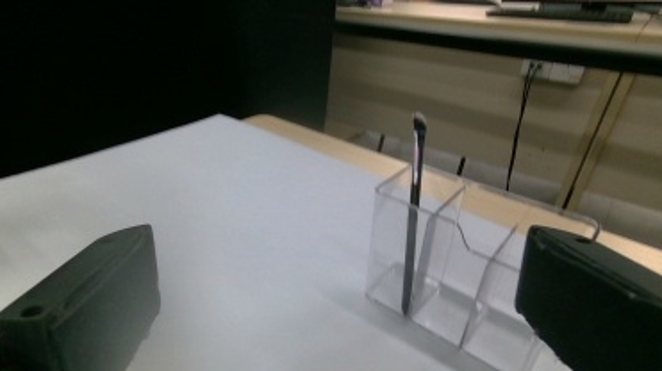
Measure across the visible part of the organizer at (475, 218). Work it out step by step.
True size ≈ 11.2 cm
Opposite edges: (428, 330), (497, 191)
Size in pixels = √((497 − 428)² + (330 − 191)²) = 155 px
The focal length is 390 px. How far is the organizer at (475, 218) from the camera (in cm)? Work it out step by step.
Distance from the camera = focal length × true size / size in pixels = 390 × 11.2 / 155 = 28.2 cm
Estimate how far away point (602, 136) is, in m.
1.201
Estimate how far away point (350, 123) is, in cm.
184.1
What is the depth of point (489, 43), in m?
0.959
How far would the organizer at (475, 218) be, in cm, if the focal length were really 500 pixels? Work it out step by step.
Distance from the camera = focal length × true size / size in pixels = 500 × 11.2 / 155 = 36.1 cm
